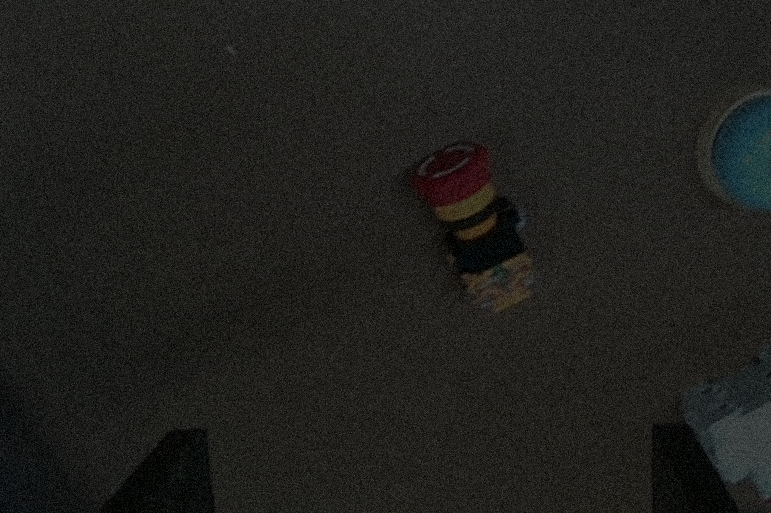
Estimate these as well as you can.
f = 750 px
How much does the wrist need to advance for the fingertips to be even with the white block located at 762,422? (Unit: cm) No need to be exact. 23
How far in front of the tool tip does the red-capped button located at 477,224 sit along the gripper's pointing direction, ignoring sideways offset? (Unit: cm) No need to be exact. 19
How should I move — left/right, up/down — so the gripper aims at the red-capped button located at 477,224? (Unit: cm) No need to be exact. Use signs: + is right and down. 1, -1
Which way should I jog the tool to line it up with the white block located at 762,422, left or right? right
